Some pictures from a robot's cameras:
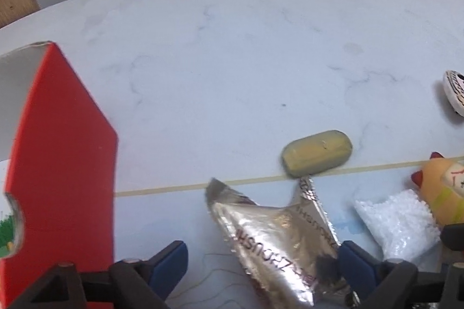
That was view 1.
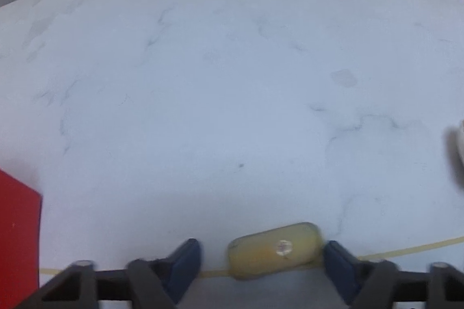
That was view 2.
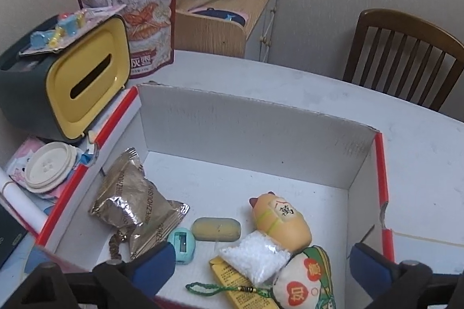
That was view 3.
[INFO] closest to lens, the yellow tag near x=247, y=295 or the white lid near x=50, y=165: The yellow tag
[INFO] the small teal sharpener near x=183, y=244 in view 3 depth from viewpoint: 0.31 m
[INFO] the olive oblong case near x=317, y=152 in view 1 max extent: 0.05 m
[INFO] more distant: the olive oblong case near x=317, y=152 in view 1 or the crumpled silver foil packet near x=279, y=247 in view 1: The olive oblong case
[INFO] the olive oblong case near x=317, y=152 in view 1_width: 0.03 m
